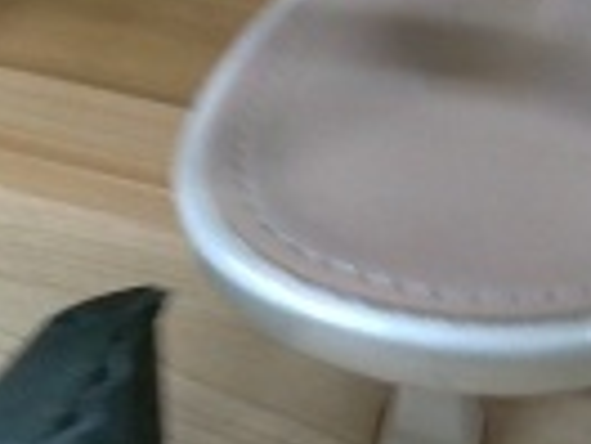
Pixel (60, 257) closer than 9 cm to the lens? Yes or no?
no
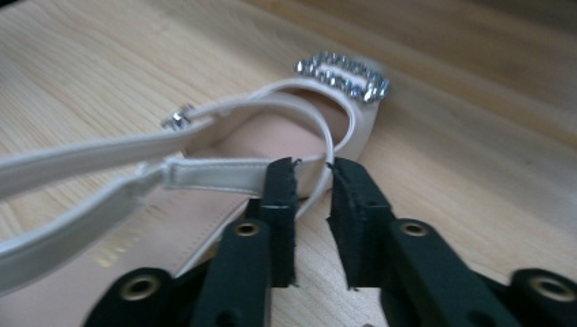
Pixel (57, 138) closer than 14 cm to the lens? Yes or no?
no
